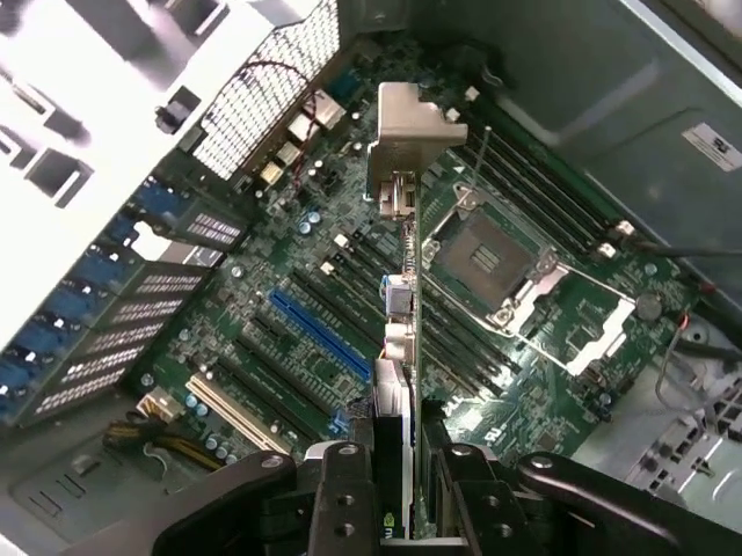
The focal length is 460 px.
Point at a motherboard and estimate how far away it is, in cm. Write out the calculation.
Pixel: (547, 315)
Endpoints: (240, 184), (572, 452)
Apparent size = sqrt((572 - 240)**2 + (452 - 184)**2) = 427 px
Real size ~ 30.1 cm
Distance from the camera = focal length * real size / apparent size = 460 * 30.1 / 427 = 32.4 cm
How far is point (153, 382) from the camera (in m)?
0.324
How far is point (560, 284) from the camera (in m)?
0.326
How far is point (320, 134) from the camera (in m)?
0.311
